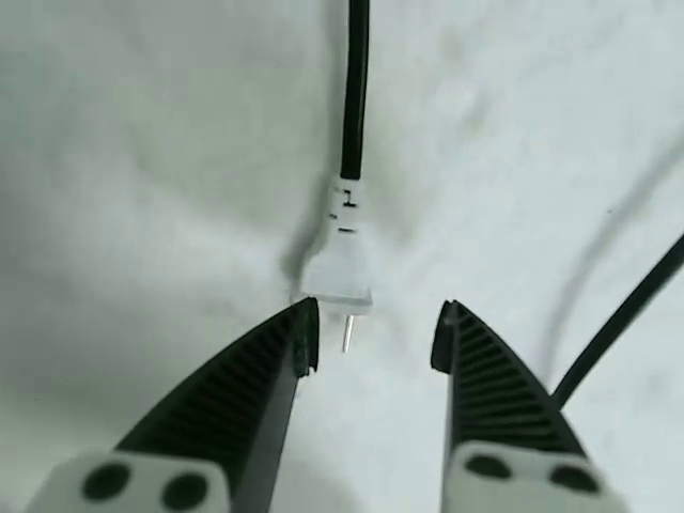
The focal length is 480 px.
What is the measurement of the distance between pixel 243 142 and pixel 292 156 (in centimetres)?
1.3

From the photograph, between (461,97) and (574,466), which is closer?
(574,466)

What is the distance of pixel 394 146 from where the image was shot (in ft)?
0.418

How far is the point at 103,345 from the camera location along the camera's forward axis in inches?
6.16

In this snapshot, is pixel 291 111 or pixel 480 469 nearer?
pixel 480 469

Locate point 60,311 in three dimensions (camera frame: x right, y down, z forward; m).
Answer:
(-0.091, 0.017, 0.151)

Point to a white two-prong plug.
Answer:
(339,267)

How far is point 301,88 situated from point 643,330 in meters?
0.124

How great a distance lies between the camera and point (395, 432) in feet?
0.552

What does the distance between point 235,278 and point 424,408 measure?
77mm

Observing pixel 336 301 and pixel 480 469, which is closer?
pixel 480 469

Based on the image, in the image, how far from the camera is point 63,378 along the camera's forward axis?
0.162 metres

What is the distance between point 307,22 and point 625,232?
4.03 inches

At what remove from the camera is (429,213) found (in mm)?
135

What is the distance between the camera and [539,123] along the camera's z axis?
0.124 meters

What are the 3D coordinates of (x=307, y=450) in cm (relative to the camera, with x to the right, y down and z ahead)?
(-1.6, 6.9, 17.3)

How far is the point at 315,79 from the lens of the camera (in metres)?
0.121

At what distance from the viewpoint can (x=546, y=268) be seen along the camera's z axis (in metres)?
0.141
